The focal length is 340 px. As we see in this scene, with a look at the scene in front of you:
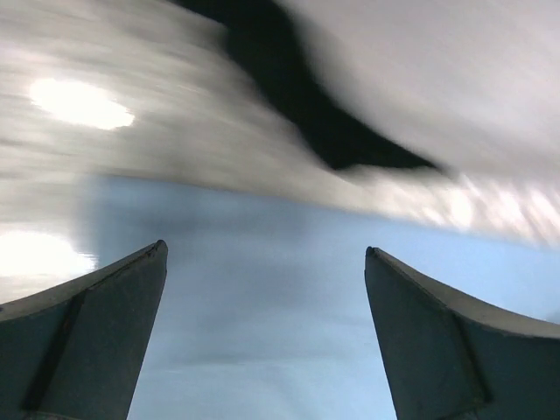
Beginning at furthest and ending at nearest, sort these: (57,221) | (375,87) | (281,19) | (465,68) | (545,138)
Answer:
(545,138) → (465,68) → (375,87) → (281,19) → (57,221)

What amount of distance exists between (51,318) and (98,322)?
2.0 cm

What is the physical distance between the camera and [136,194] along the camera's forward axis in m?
0.21

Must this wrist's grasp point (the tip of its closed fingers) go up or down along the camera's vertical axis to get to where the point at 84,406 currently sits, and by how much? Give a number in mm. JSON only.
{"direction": "down", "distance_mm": 33}

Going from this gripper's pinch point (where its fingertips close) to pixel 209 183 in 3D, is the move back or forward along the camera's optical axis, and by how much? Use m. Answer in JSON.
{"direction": "forward", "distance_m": 0.073}

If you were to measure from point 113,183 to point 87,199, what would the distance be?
17mm

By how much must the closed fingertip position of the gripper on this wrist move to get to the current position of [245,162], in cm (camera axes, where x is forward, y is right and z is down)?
(7.9, -1.6, -5.1)

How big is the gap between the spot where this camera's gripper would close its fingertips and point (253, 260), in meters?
0.10

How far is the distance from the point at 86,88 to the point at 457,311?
20.6 centimetres

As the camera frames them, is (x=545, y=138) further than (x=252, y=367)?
Yes

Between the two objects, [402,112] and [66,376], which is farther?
[402,112]

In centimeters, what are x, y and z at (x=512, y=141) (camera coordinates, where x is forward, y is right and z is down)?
(31.3, 21.6, -6.6)

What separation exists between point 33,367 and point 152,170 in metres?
0.15

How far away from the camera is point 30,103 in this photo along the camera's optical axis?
18.0 cm

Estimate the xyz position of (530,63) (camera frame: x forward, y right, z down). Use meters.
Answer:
(0.302, 0.225, -0.133)

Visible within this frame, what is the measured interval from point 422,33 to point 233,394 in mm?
309

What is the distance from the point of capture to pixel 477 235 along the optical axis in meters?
0.32

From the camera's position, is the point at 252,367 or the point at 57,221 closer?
the point at 57,221

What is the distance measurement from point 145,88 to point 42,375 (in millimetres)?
168

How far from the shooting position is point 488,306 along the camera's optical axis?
85 millimetres

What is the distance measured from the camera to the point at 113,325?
0.334 ft

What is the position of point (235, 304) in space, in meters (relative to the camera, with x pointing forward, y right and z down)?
(0.246, -0.031, 0.066)

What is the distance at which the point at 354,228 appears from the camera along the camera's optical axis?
0.27 metres

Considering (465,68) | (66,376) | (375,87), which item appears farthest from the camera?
(465,68)

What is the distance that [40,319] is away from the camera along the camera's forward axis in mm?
72

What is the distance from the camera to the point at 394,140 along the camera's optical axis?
10.51 inches

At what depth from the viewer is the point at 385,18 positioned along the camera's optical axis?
0.800 feet
